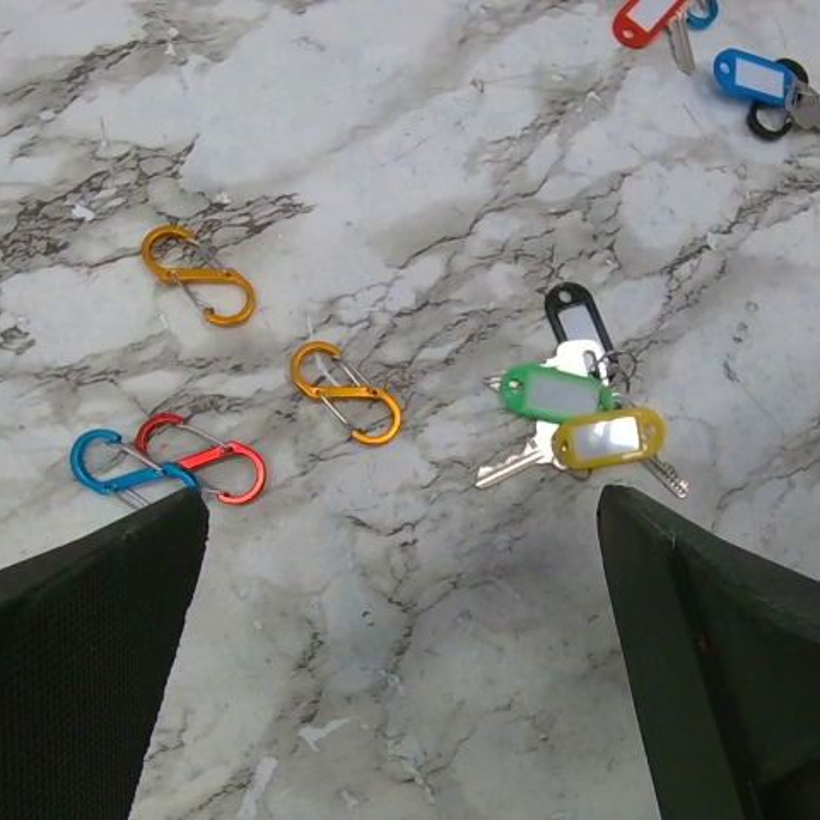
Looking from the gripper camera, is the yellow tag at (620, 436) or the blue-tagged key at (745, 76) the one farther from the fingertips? the blue-tagged key
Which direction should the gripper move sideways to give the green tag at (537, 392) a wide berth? left
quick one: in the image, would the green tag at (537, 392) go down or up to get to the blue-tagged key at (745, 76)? up
